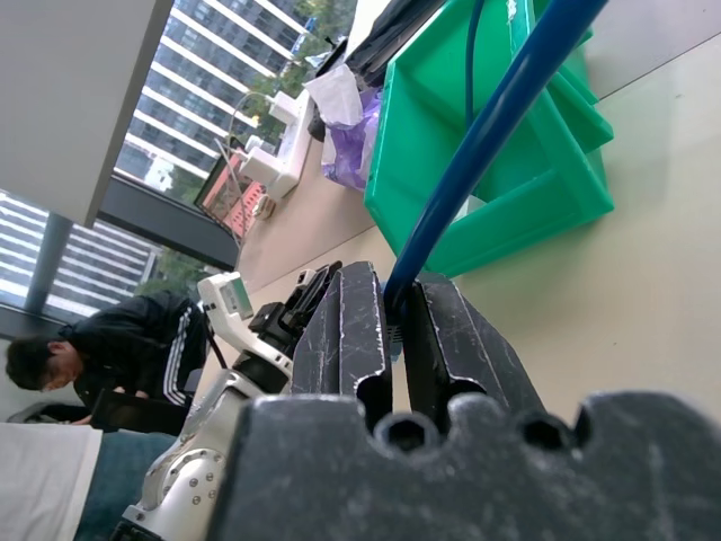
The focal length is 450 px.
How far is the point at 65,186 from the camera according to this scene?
879mm

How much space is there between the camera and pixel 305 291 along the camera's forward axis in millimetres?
379

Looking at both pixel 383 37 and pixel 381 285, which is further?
pixel 383 37

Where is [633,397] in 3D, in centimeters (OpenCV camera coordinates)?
(3.5, 1.6, 5.6)

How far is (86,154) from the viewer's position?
82.8cm

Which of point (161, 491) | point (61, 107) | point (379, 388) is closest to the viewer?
point (379, 388)

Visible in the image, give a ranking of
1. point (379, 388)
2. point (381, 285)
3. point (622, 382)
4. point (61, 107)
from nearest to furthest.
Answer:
1. point (379, 388)
2. point (381, 285)
3. point (622, 382)
4. point (61, 107)

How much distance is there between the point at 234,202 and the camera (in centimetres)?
82.7

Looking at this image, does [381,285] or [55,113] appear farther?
[55,113]

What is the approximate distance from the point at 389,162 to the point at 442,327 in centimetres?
22.7

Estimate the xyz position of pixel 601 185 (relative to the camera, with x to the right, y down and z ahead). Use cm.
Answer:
(11.7, -4.0, 21.1)

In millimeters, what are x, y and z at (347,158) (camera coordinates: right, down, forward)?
(-7, -102, 406)

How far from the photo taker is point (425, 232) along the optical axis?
0.242 feet

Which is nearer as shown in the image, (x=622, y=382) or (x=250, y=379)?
(x=622, y=382)

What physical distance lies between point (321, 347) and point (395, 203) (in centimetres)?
22.1

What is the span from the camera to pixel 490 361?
6.6 cm

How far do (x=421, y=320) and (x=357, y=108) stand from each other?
37.0 cm

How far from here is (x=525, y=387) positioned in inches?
2.49

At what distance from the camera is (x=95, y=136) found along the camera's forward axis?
0.802 m

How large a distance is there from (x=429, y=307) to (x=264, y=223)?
2.386 feet

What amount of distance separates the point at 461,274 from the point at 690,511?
25.1 cm

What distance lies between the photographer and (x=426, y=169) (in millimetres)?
306

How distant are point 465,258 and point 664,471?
0.223 m
